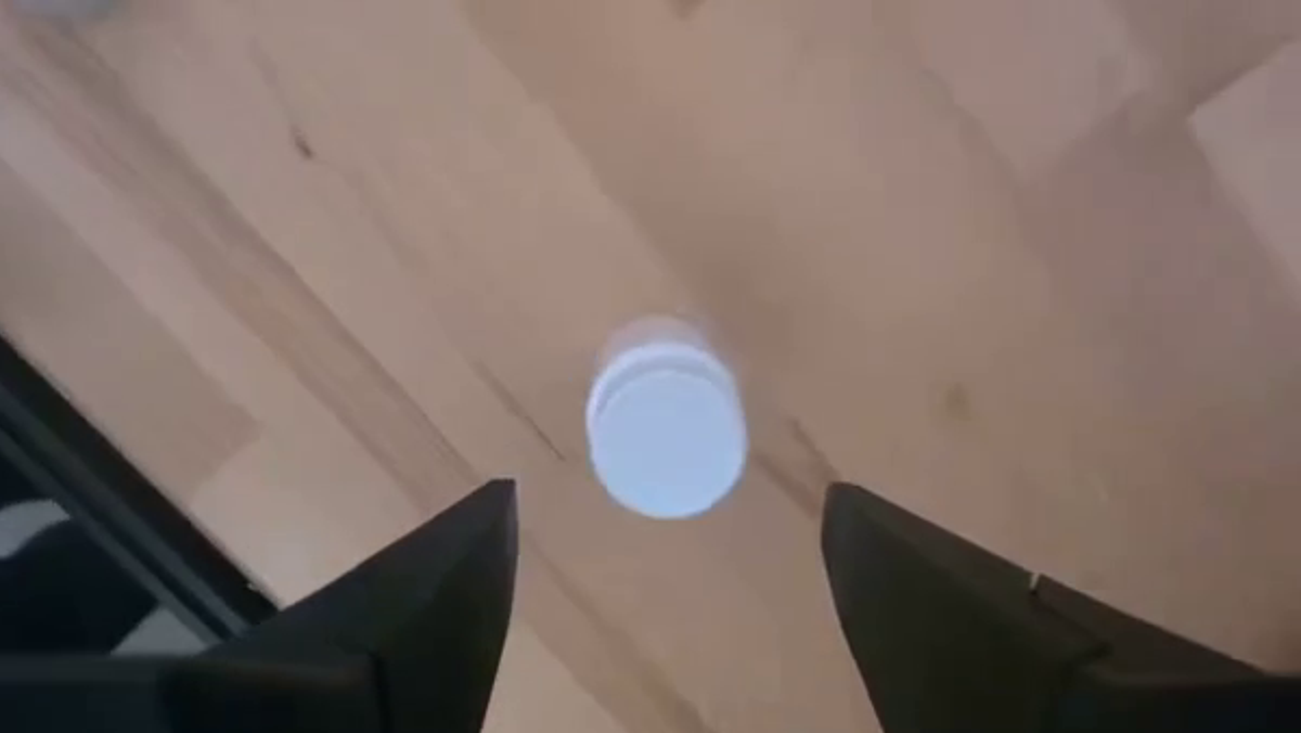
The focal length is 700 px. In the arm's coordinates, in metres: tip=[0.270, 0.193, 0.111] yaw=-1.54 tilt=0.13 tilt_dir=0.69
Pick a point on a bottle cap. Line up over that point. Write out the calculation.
Bottle cap: pixel (666, 434)
Going straight down, the gripper lands at: (669, 415)
Gap right in the image: about -0.001 m
Gap up in the image: about -0.005 m
Image right, in the arm's axes = (cos(yaw), sin(yaw)) = (cos(-1.54), sin(-1.54)) = (0.031, -1.000)
Image up, in the arm's axes = (-sin(yaw), cos(yaw)) = (1.000, 0.031)
Move = gap right * image right + gap up * image up = -0.001 * (0.031, -1.000) + (-0.005) * (1.000, 0.031) = (-0.005, 0.001) m
Target = tip + move = (0.270, 0.193) + (-0.005, 0.001) = (0.265, 0.194) m
Length of the move = sqrt((-0.005)^2 + 0.001^2) = 0.005 m
Lined up before the move (within 0.02 m)? 0.005 < 0.02, so yes
